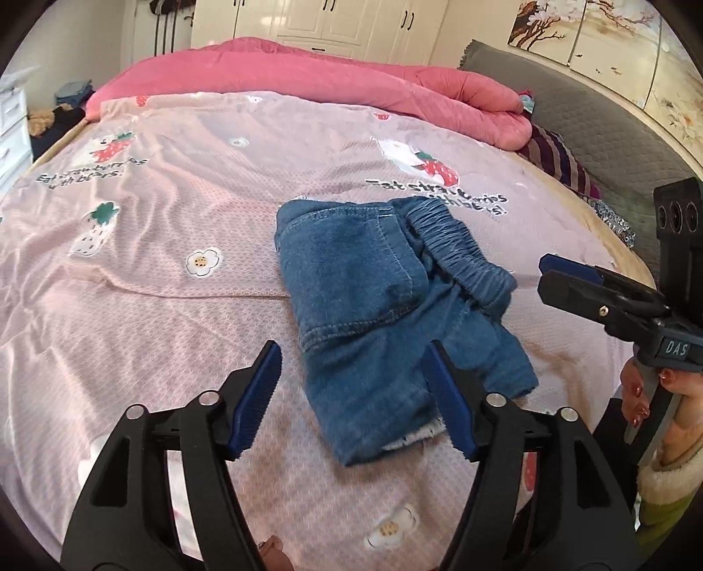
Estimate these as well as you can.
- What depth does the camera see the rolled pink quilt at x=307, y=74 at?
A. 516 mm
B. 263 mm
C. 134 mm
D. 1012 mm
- A.
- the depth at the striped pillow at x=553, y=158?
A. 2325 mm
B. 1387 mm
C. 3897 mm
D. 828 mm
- D.
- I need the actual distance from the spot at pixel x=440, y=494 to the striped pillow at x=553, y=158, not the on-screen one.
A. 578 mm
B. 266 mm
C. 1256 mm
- C.
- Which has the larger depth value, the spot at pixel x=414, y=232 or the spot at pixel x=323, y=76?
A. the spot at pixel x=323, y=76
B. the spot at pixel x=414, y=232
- A.
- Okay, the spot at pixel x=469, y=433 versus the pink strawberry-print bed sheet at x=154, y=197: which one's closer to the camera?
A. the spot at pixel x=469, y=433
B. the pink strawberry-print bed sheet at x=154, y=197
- A.
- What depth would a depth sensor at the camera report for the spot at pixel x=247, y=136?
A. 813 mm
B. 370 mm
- B.
